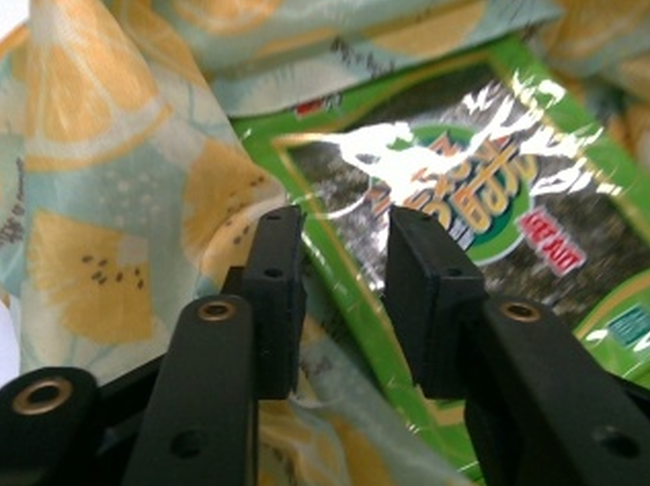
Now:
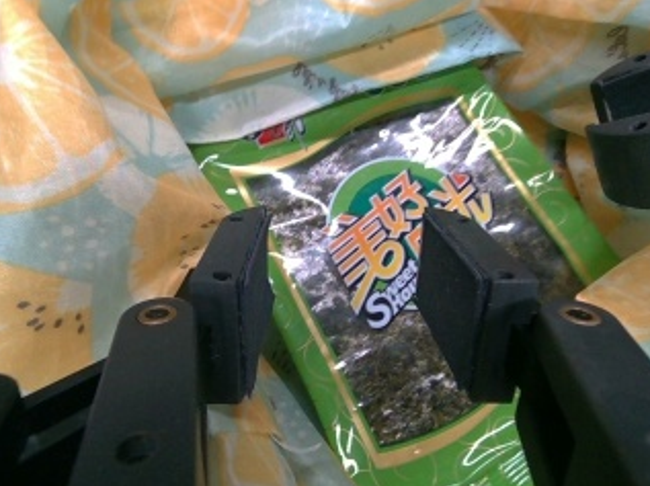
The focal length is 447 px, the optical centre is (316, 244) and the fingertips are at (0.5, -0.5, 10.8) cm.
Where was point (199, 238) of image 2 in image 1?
[247, 196]
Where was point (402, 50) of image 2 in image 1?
[440, 22]
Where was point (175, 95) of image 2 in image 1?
[214, 69]
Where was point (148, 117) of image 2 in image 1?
[188, 86]
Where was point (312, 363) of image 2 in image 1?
[365, 323]
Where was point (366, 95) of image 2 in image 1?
[402, 70]
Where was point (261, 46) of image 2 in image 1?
[299, 17]
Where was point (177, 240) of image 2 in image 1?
[226, 197]
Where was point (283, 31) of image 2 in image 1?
[323, 3]
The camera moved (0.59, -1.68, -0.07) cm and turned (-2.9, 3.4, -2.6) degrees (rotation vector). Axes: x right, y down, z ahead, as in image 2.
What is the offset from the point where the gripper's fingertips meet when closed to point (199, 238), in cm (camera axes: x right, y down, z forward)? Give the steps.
Same point in image 1: (247, 196)
Lens distortion: small
Without the rotation = (247, 196) rotated by (2.9, -3.4, 2.6) degrees = (222, 169)
Disparity in y = 169 - 238 = -69 px
Pixels from centre = 169 - 244 = -75 px
Depth = (focal length * move down - pixels from centre * move ahead) / disparity = (447 * (-1.68) - (-75) * (-0.07)) / (-69) = (-750.96 - 5.25) / (-69) = -756.21 / (-69) = 11.0 cm
Right of the camera = (x - centre x) * depth / focal length = (199 - 316) * 11.0 / 447 = -2.9 cm
Down from the camera = (y - centre y) * depth / focal length = (238 - 244) * 11.0 / 447 = -0.1 cm
From the fingertips = (right, down, depth) - fingertips = (-2.9, -0.1, 11.0) - (0.5, -0.5, 10.8) = (-3.4, 0.4, 0.2) cm
Is that point where the fingertips would close? maybe
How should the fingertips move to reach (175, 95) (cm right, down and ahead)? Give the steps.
Same point in image 1: (214, 69)
Lens distortion: small
Without the rotation = (214, 69) rotated by (2.9, -3.4, 2.6) degrees = (192, 34)
Disparity in y = 34 - 95 = -61 px
Pixels from centre = 34 - 244 = -210 px
Depth = (focal length * move down - pixels from centre * move ahead) / disparity = (447 * (-1.68) - (-210) * (-0.07)) / (-61) = (-750.96 - 14.7) / (-61) = -765.66 / (-61) = 12.6 cm
Right of the camera = (x - centre x) * depth / focal length = (175 - 316) * 12.6 / 447 = -4.0 cm
Down from the camera = (y - centre y) * depth / focal length = (95 - 244) * 12.6 / 447 = -4.2 cm
From the fingertips = (right, down, depth) - fingertips = (-4.0, -4.2, 12.6) - (0.5, -0.5, 10.8) = (-4.5, -3.7, 1.8) cm
Is that point where the fingertips would close? no
